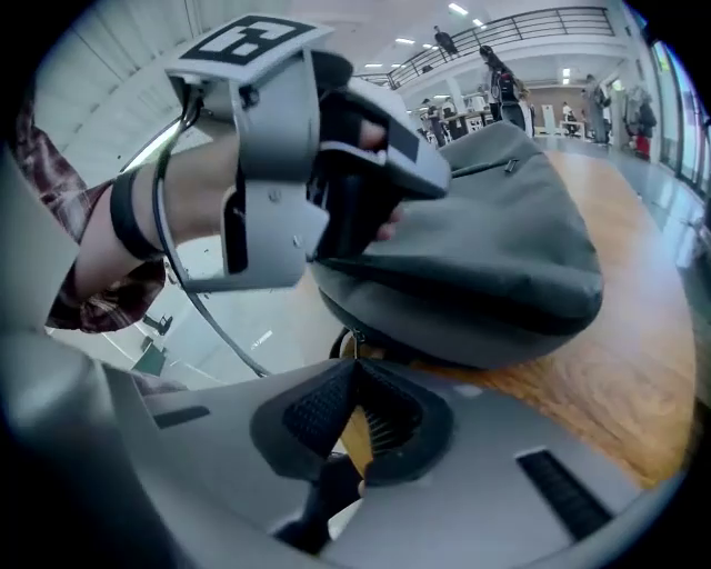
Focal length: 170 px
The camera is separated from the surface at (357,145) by 10 cm.
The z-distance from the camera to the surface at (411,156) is 11 cm.
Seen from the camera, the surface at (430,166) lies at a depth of 12 cm.
